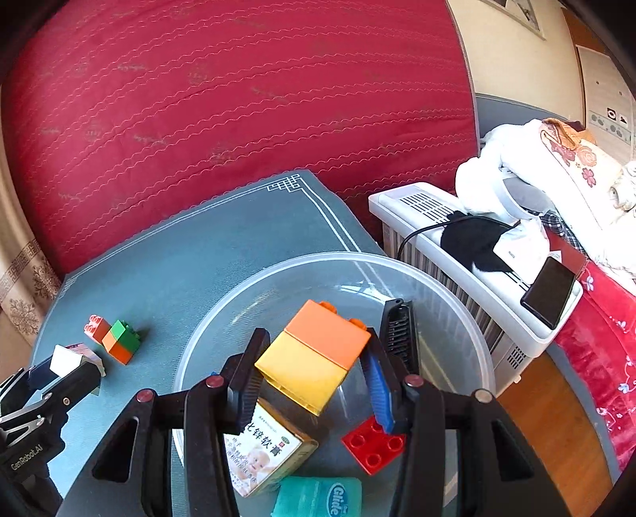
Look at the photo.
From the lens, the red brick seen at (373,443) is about 0.115 m away.
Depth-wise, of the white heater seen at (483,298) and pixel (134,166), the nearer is the white heater seen at (483,298).
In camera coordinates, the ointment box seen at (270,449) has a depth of 0.104 m.
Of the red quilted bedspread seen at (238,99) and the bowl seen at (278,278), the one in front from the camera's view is the bowl.
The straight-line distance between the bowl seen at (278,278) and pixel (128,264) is 0.384 m.
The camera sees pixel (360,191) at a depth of 0.686 m.
